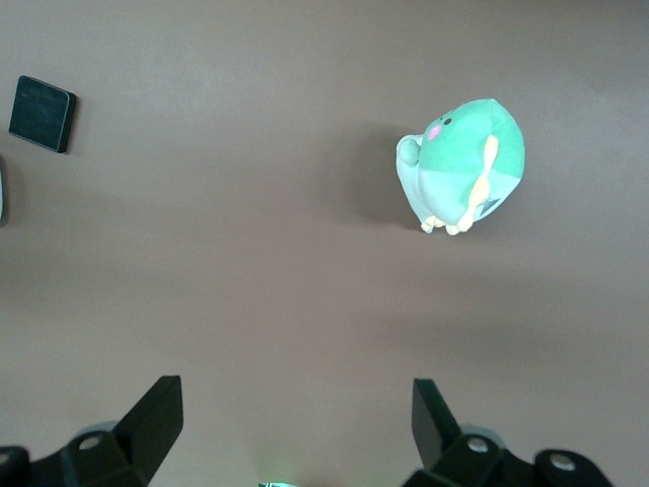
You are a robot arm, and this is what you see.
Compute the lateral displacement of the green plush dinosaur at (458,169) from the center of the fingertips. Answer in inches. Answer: right by 5.5 inches
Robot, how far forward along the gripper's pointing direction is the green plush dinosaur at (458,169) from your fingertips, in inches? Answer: approx. 8.9 inches
